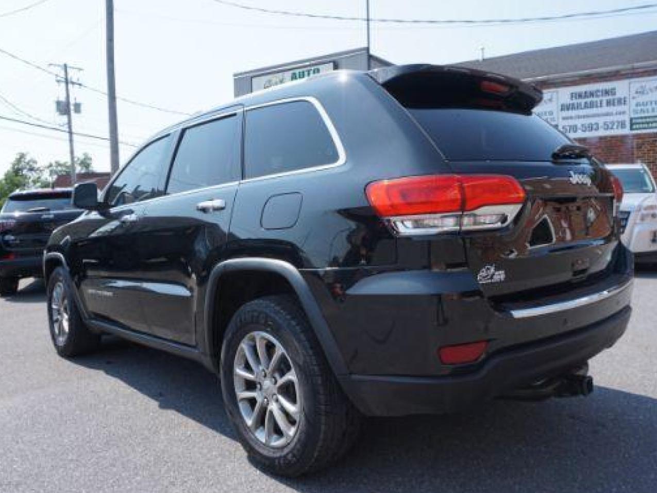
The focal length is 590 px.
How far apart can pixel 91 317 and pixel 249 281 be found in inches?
85.3

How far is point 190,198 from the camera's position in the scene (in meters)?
3.34

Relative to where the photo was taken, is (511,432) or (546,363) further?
(511,432)

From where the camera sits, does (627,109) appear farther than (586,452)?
Yes

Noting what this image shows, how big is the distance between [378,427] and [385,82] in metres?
1.84

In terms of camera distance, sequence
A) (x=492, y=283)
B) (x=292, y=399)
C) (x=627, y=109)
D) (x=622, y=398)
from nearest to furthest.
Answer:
(x=492, y=283) < (x=292, y=399) < (x=622, y=398) < (x=627, y=109)

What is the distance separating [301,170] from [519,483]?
1.67 meters

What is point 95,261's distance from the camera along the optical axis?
14.3 feet

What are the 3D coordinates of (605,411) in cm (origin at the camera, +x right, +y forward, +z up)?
(157, 339, -93)

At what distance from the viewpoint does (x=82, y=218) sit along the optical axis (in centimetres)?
466

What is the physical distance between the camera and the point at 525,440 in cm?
302

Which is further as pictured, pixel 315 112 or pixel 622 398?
pixel 622 398

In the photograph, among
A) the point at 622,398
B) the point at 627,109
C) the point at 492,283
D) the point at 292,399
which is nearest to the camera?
the point at 492,283

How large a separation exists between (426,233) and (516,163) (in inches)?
24.5

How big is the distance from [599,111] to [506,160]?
1428 centimetres

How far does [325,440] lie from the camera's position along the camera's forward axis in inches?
98.5

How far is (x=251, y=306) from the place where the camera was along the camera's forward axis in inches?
110

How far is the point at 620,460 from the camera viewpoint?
110 inches

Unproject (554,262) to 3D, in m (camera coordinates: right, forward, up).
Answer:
(0.95, 2.51, -0.07)

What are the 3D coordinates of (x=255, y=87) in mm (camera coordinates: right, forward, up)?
(-2044, 16590, 4473)

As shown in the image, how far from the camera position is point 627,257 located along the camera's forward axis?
126 inches

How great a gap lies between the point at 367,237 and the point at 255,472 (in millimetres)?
1324

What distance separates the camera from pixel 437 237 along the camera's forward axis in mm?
2159
